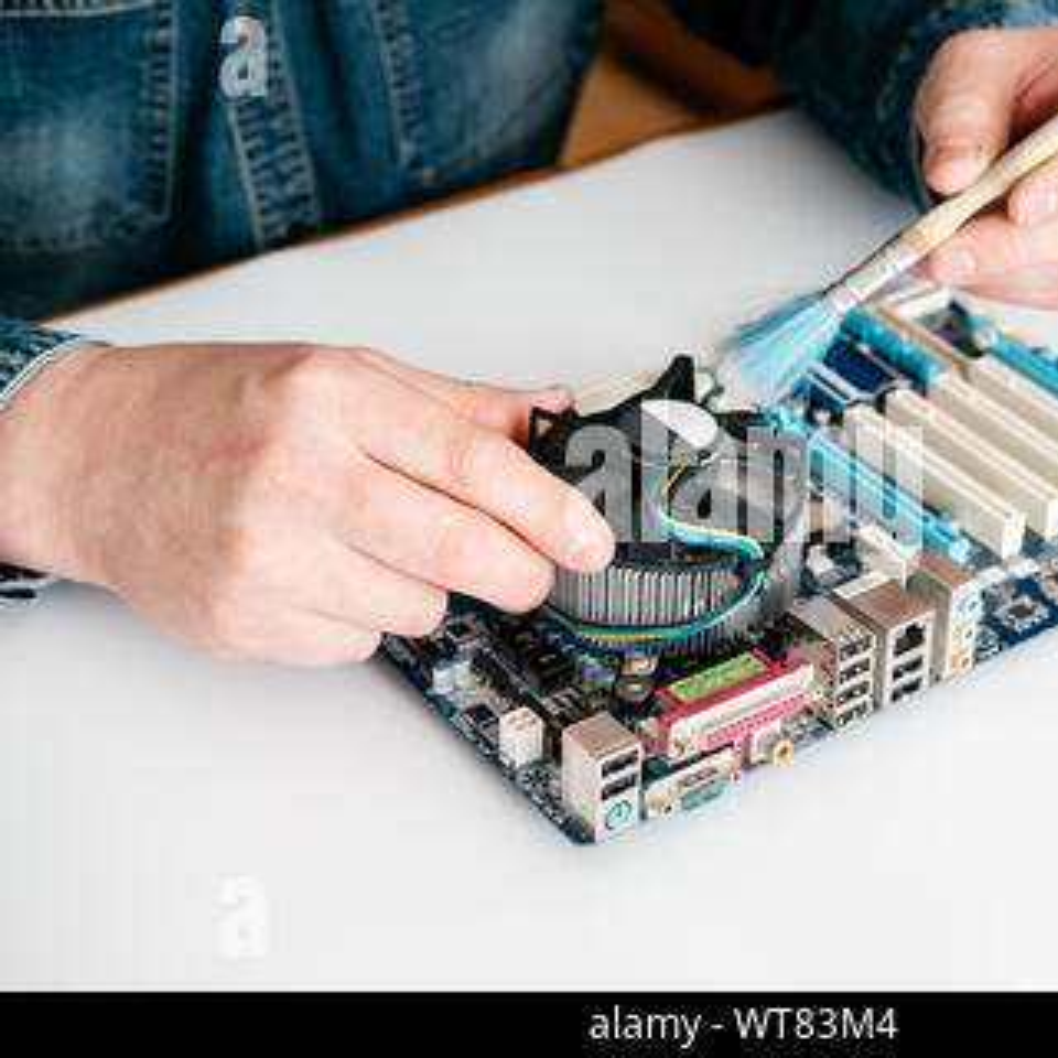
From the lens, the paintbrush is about 891mm away.
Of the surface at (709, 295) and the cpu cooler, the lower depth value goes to the cpu cooler.
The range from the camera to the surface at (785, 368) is 910mm.
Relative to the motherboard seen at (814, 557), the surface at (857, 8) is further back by 215mm.
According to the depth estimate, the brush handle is 877mm from the camera.
